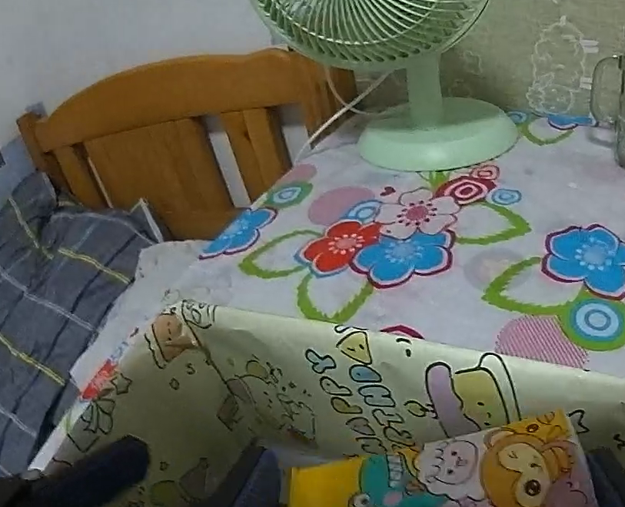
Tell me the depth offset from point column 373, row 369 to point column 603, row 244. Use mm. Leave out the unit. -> 143
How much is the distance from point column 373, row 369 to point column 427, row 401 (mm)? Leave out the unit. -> 21
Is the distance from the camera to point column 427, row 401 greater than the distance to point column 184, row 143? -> no
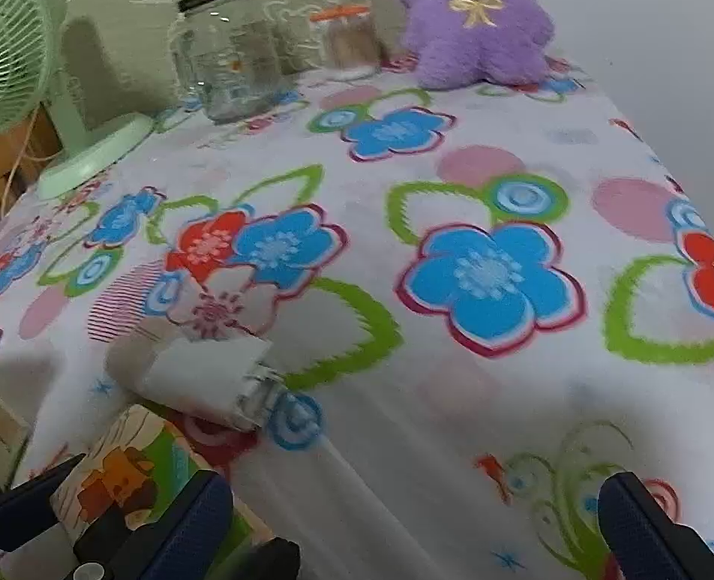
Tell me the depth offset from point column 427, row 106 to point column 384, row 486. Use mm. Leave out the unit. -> -221
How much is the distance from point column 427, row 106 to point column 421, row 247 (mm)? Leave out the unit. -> 193
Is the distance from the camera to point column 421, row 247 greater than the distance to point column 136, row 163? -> no
